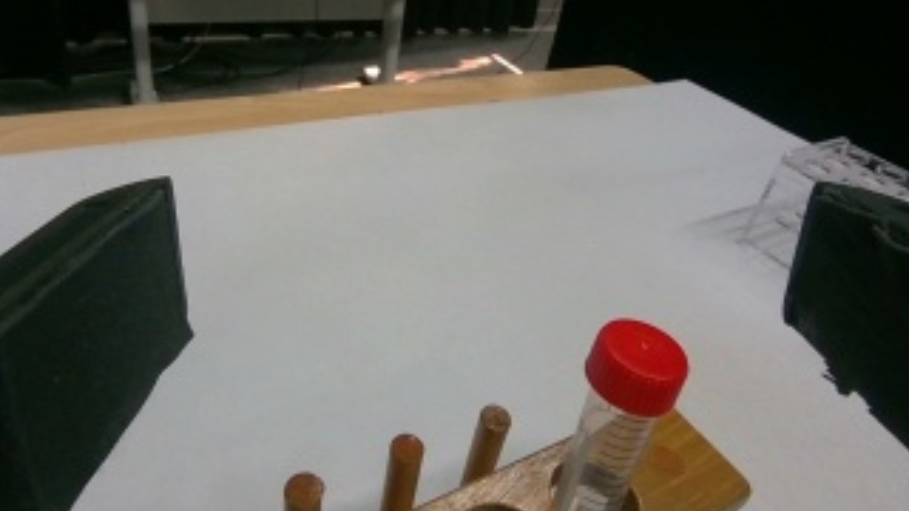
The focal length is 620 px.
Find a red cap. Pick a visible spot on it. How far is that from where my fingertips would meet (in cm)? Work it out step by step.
Where the fingertips would meet: pixel (479, 221), depth: about 11.4 cm
Red cap: pixel (637, 364), depth: about 13.4 cm
Forward = object depth - fingertip depth = 13.4 - 11.4 = 2.0 cm
Right of the fingertips: about 3.6 cm
Down from the fingertips: about 3.3 cm
Total distance = sqrt(forward^2 + right^2 + down^2) = sqrt(2.0^2 + 3.6^2 + 3.3^2) = 5.3 cm
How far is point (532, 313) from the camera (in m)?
0.34
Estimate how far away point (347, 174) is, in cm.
43.5
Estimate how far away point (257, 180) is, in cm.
41.3
